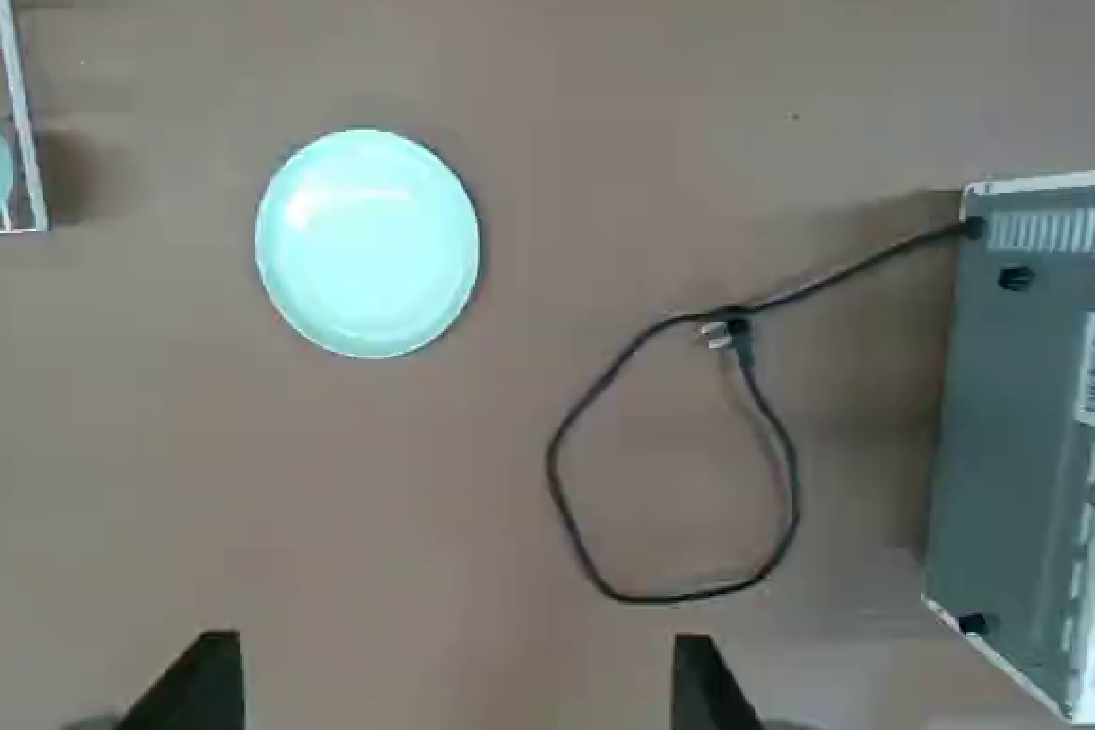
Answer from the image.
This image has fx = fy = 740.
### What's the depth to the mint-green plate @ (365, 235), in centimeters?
~58.9 centimeters

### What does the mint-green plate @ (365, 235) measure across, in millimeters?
~179 millimeters

